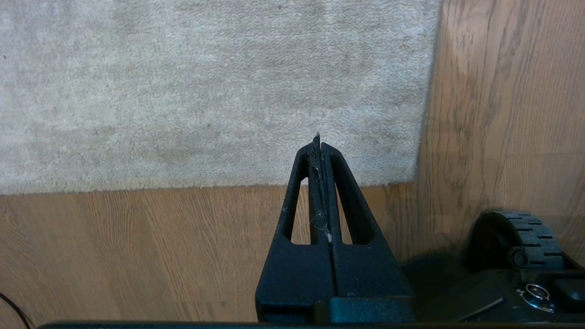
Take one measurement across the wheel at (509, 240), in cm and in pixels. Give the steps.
Real span ≈ 13.4 cm
Edges: (469, 242), (554, 239)
Span in the image = √((554 − 469)² + (242 − 239)²) = 85 px
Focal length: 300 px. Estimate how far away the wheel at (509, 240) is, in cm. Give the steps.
Distance = focal length × real span ÷ span in the image = 300 × 13.4 ÷ 85 = 47.3 cm
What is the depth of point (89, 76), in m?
0.449
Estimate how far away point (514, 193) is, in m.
0.515
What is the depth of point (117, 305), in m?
0.677
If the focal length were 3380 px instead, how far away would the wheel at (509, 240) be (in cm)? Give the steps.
Distance = focal length × real span ÷ span in the image = 3380 × 13.4 ÷ 85 = 532.8 cm
